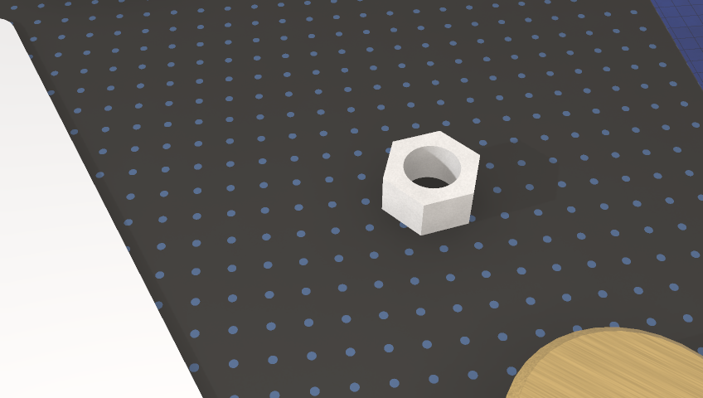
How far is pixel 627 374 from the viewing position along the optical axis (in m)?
0.265

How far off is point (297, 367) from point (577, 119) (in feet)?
0.613

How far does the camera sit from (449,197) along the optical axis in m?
0.334

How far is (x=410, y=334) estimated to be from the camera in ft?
1.035

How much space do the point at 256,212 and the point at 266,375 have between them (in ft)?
0.262

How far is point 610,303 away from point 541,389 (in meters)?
0.078

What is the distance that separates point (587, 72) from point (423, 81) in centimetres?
8.5

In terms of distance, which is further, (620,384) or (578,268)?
(578,268)

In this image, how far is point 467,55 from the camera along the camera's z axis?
16.71 inches

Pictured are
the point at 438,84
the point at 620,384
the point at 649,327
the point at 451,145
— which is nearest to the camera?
the point at 620,384

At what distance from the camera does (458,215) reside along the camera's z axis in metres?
0.344

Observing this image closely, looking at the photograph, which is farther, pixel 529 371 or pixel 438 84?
pixel 438 84

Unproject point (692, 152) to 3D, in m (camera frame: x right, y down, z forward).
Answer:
(0.160, -0.022, 0.378)

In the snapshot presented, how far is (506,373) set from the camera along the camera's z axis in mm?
304

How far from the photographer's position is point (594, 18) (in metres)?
0.444

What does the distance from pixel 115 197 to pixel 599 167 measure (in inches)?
8.69

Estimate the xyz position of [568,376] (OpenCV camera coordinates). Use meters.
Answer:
(0.071, 0.058, 0.265)

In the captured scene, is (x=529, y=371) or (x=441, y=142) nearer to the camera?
(x=529, y=371)

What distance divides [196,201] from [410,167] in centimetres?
9.7

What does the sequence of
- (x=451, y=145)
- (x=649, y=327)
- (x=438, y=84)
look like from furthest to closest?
(x=438, y=84) > (x=451, y=145) > (x=649, y=327)

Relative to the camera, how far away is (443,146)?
35.3 centimetres

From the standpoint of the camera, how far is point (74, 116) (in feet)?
1.300

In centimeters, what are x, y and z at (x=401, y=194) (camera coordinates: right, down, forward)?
(2.1, -0.2, 33.8)
